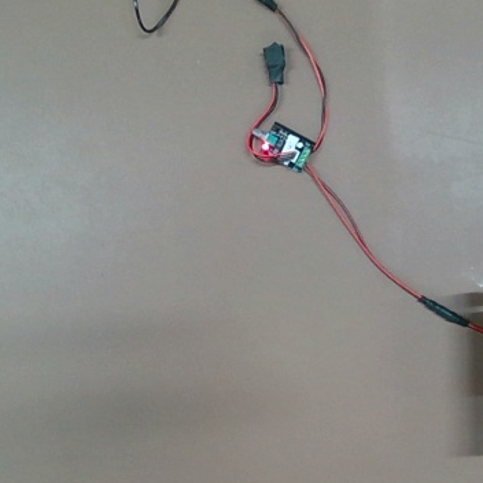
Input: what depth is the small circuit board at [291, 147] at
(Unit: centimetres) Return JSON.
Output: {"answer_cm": 55.5}
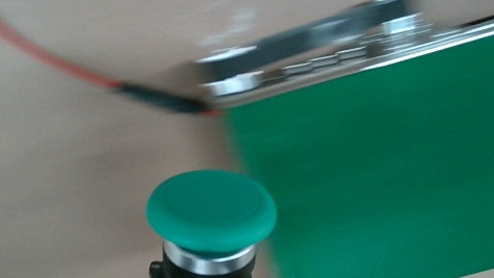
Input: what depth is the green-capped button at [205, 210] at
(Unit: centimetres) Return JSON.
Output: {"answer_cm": 11.9}
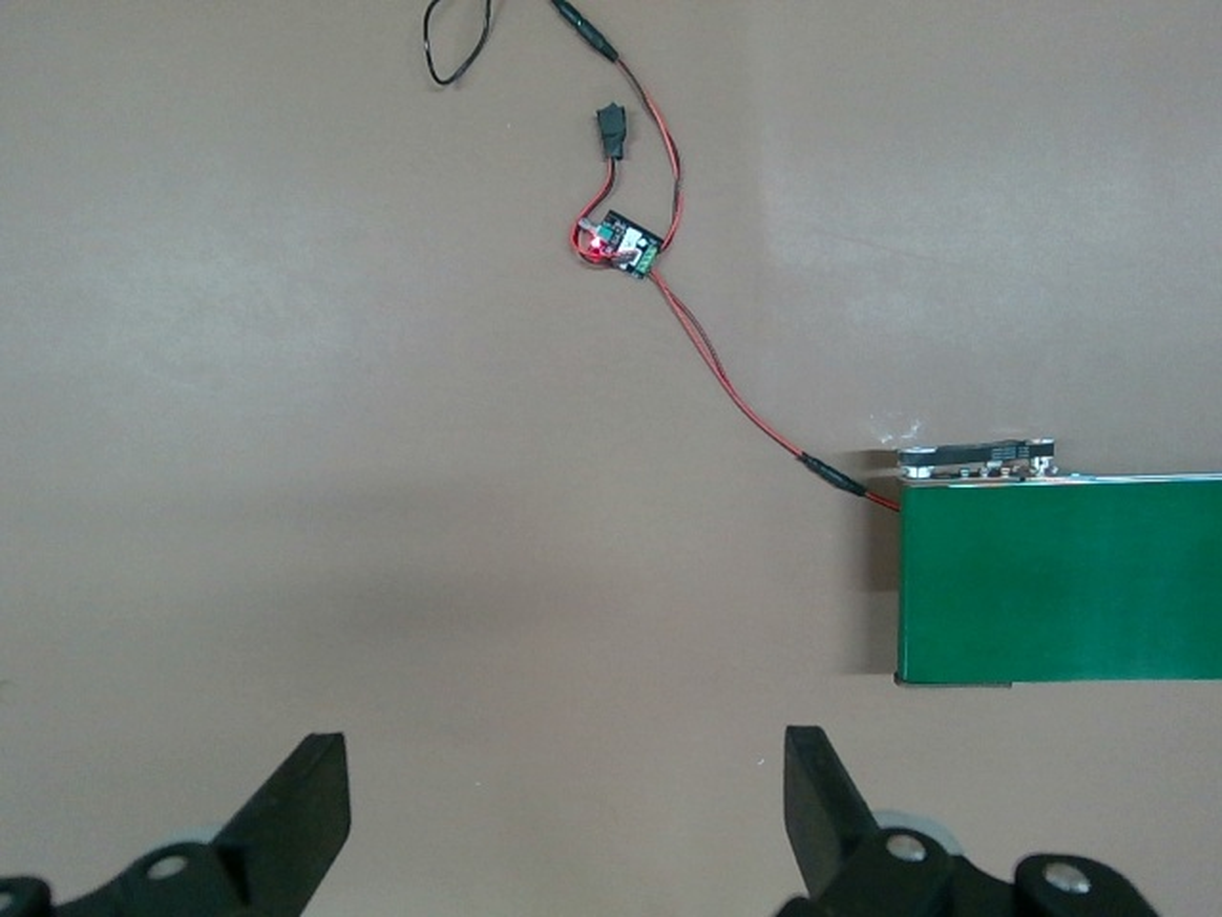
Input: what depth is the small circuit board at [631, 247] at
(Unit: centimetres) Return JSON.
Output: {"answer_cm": 57.0}
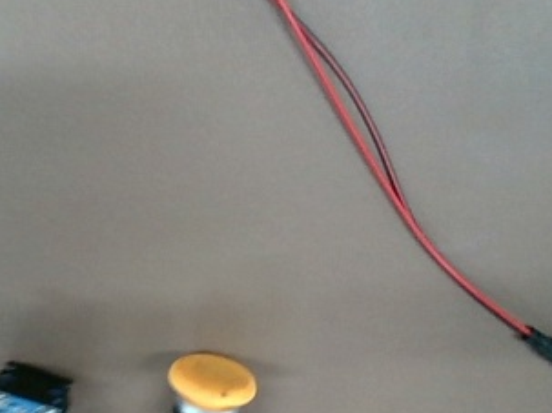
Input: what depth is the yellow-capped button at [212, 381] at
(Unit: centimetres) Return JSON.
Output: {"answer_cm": 30.5}
